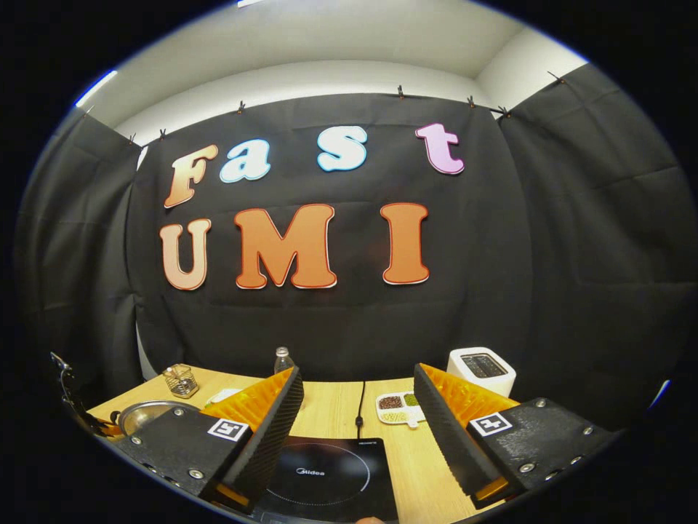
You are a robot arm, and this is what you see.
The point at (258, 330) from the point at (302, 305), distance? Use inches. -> 8 in.
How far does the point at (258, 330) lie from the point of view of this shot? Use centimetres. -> 78 cm.
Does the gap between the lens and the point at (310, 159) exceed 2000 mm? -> No.
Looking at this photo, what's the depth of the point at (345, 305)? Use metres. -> 0.77 m.
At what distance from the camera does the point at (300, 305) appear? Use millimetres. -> 778 mm.
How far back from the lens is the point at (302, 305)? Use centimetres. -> 78 cm.
